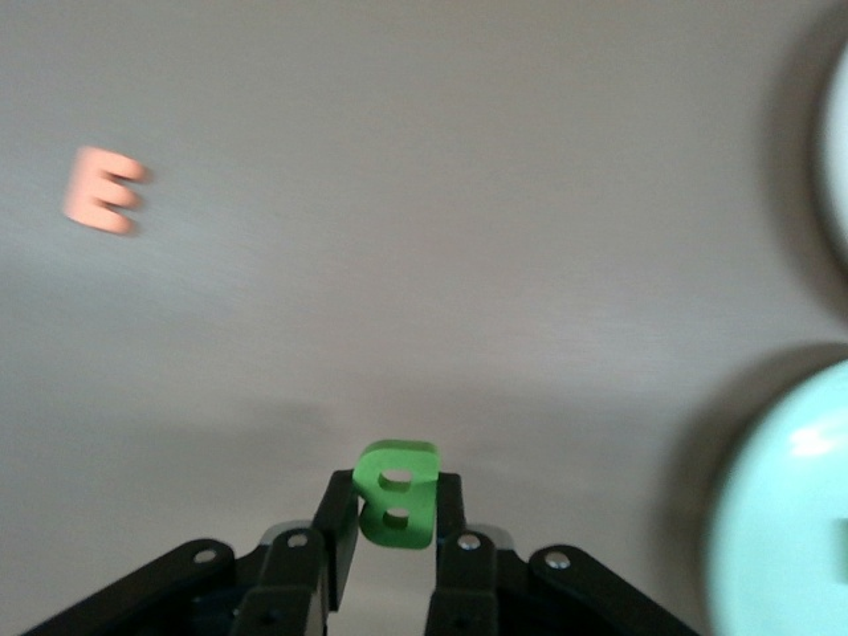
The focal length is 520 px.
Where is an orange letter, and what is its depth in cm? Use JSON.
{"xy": [102, 188], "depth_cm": 21.0}
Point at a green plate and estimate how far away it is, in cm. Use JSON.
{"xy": [782, 518], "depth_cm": 23.3}
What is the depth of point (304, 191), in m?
0.224
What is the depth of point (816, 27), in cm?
25.1
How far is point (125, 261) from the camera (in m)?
0.215
